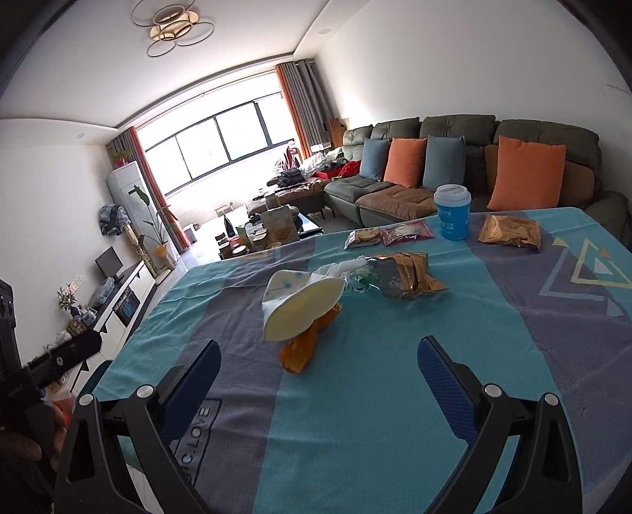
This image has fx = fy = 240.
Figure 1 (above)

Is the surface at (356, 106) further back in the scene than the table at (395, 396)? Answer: Yes.
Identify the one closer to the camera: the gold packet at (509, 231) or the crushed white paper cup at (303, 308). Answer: The crushed white paper cup.
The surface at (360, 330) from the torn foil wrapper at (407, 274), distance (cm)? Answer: Approximately 8cm.
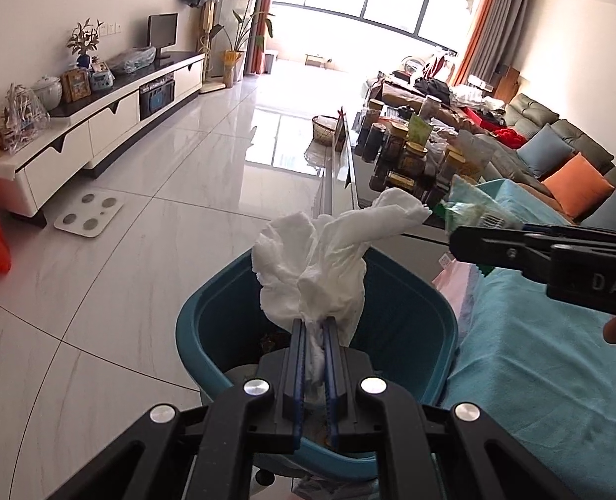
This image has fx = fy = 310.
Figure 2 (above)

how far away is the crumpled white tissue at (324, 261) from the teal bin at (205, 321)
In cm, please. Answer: Approximately 13cm.
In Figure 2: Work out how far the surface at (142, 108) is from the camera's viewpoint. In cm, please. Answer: Approximately 160cm.
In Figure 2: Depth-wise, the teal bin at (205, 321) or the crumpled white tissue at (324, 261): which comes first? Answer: The crumpled white tissue.
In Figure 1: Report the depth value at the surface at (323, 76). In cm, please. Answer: Approximately 299cm.
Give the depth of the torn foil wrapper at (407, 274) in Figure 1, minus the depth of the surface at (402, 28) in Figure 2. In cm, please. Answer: -363cm.
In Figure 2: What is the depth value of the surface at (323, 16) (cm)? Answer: Approximately 386cm.
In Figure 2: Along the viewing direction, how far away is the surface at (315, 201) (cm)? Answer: Approximately 158cm.
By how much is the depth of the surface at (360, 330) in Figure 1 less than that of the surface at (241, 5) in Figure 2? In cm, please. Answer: 209cm.
